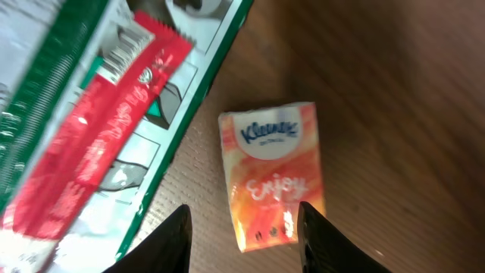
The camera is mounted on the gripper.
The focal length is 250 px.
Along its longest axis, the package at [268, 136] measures 7.2 centimetres.
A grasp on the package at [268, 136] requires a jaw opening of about 5.1 centimetres.
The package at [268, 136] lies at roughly 12.6 centimetres from the camera.
